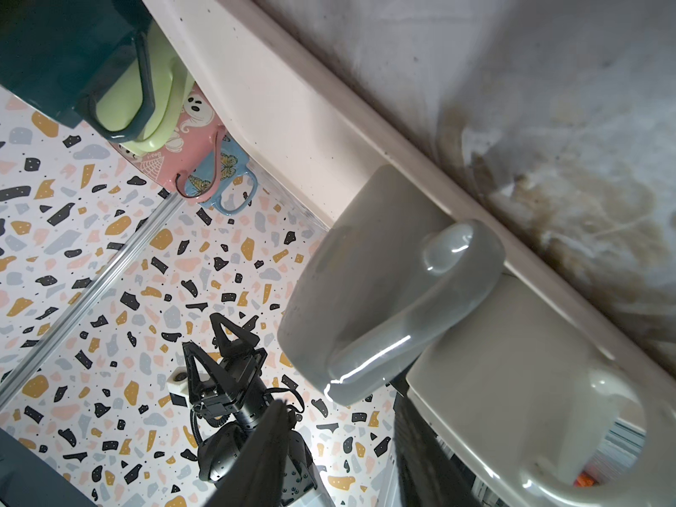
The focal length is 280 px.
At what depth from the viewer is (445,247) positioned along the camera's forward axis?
0.367 ft

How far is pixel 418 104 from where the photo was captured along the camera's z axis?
4.04 inches

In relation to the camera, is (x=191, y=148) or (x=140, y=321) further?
(x=140, y=321)

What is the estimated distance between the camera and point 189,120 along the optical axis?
34.3cm

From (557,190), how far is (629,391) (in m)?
0.079

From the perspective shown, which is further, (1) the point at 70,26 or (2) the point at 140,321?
(2) the point at 140,321

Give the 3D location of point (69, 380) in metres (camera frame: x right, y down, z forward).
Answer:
(-0.762, 0.338, 0.817)

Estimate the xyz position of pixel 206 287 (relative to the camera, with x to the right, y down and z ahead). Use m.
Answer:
(-0.391, 0.095, 0.851)

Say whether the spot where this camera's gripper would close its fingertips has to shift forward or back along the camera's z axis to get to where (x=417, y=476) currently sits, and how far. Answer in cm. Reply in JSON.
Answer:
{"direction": "back", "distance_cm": 2.5}

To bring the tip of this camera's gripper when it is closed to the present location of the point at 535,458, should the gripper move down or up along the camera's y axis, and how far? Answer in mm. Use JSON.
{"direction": "down", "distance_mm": 28}

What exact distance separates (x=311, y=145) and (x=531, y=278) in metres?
0.166

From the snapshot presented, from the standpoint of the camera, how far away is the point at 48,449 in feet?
2.652

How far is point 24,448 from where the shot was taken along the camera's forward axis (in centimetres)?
80.4

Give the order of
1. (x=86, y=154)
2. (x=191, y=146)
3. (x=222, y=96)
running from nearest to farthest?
(x=222, y=96) → (x=191, y=146) → (x=86, y=154)

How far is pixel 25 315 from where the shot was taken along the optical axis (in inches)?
27.56

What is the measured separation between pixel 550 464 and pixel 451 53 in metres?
0.146

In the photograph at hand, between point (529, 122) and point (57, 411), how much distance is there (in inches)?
47.40

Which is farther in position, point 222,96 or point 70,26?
point 222,96

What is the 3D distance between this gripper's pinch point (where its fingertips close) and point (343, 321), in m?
0.036

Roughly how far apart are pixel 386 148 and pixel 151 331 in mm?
951

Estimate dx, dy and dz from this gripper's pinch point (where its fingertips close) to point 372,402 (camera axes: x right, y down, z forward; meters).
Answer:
(0.102, 0.353, 0.733)

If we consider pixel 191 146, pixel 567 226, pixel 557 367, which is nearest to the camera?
pixel 567 226

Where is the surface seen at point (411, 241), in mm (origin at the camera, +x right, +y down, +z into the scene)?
(32, -5, 123)

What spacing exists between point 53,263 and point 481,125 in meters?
0.922

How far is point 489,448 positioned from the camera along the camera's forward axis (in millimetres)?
119

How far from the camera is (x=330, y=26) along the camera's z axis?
0.338ft

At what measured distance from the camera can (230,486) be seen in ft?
0.203
